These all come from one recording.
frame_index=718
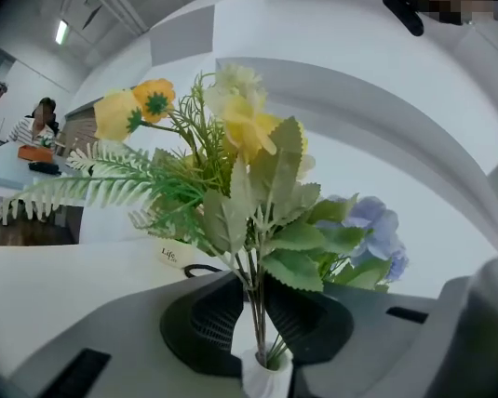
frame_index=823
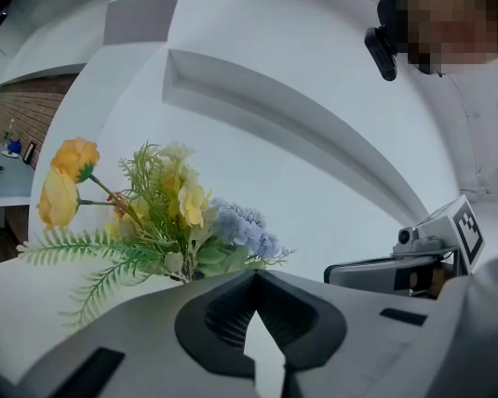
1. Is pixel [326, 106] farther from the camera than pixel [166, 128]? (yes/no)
no
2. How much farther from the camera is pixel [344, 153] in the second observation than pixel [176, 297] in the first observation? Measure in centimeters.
54.5 cm
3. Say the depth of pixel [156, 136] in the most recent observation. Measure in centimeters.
47.4 cm
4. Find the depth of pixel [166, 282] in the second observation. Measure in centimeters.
33.8 cm
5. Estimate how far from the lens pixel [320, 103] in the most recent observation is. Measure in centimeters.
40.9 cm
